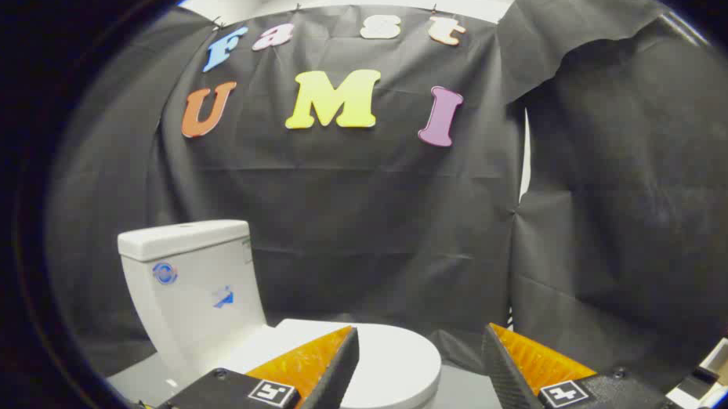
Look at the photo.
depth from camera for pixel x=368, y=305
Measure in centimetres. Seen from the camera, pixel x=368, y=305 lies at a depth of 116.4 centimetres.
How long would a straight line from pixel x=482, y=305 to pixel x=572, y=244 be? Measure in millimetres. The distance separating pixel x=482, y=305 and pixel x=572, y=244 is roughly 588 millimetres.
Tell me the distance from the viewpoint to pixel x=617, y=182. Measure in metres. In this image, the depth of pixel x=617, y=182 is roughly 0.394 metres.
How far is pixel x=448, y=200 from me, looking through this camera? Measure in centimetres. The camera sees pixel x=448, y=200 at a depth of 111.8 centimetres.
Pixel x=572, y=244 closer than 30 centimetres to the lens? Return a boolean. False
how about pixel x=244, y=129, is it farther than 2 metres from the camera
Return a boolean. False
